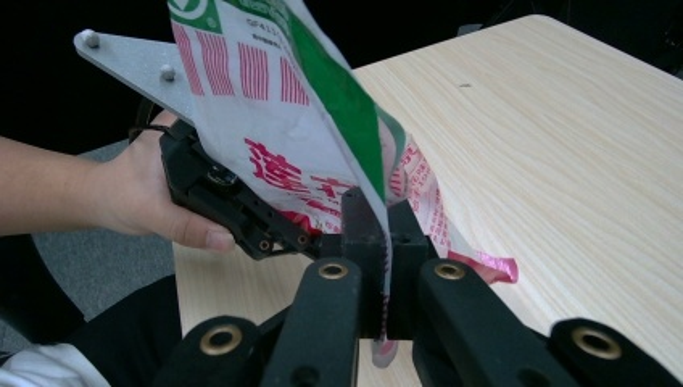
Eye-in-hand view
The actual distance between the point at [20, 168] and the point at [158, 262] is close to 91 cm.
The range from the camera to the point at [132, 226] is 21 cm.
From the lens, the point at [158, 262] is about 106 cm away.
In this photo, of the point at [89, 241] and the point at [20, 168], the more distant one is the point at [89, 241].
The straight-line distance between the point at [157, 176] and the point at [132, 226] is 4 cm.
From where the picture was taken, the point at [179, 203] is about 20 cm away.
Seen from the camera, the point at [252, 294] lies at a depth of 29 cm.
As far as I can tell, the point at [157, 176] is 21 cm from the camera.
